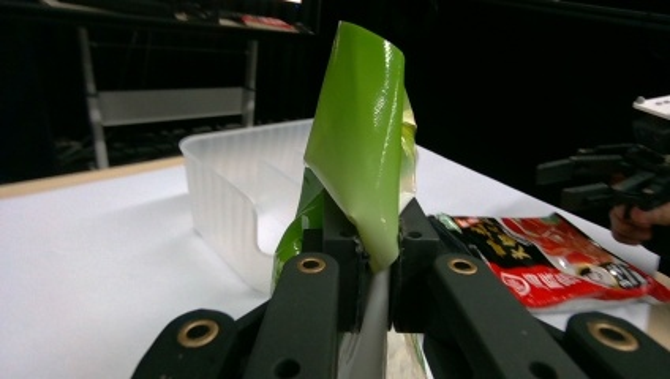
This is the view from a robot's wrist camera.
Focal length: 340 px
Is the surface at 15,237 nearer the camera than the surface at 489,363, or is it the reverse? The surface at 489,363
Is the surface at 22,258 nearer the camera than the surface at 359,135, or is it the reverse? The surface at 359,135
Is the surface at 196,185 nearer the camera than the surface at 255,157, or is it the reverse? The surface at 196,185
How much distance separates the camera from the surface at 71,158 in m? 1.625 m
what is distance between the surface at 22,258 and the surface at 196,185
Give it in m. 0.146 m
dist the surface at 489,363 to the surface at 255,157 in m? 0.347 m
